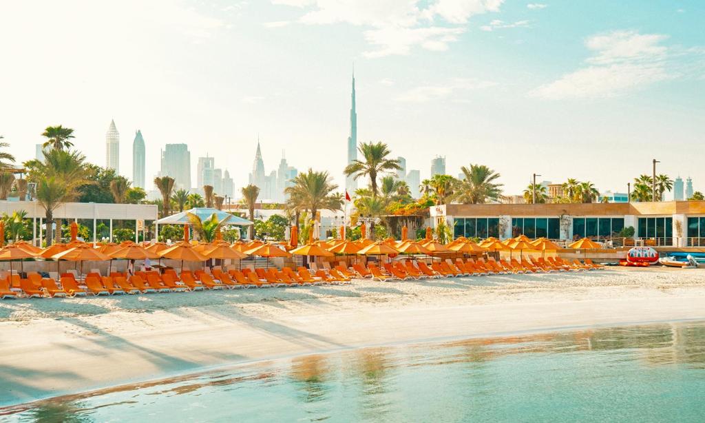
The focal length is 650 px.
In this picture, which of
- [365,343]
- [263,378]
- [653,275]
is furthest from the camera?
[653,275]

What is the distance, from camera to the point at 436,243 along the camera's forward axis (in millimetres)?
30703

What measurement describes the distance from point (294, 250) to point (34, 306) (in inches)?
427

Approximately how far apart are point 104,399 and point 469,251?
22035 millimetres

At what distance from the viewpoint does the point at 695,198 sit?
67.4 metres

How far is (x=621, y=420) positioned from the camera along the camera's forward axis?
1392cm

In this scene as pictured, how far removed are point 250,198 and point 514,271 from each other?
129 ft

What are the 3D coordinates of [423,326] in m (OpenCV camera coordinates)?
(2.08, 3.36, 19.02)

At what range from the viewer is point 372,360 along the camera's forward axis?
15.8m

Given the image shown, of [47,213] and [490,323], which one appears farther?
[47,213]

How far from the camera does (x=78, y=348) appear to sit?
14688 mm

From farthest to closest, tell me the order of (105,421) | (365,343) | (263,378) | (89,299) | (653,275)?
(653,275), (89,299), (365,343), (263,378), (105,421)

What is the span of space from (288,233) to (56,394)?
106 ft

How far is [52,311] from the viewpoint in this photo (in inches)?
715

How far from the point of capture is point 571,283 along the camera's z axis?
28469 millimetres

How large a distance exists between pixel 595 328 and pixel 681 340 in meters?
2.48

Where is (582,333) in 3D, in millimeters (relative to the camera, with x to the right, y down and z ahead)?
(6950, 3667, 19703)

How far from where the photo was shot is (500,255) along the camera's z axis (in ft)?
129

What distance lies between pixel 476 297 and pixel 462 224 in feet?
75.0

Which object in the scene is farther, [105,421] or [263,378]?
[263,378]

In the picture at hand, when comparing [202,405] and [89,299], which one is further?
[89,299]

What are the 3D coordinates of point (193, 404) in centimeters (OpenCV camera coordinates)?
(-307, 371, 1259)

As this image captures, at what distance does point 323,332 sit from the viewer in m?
17.7
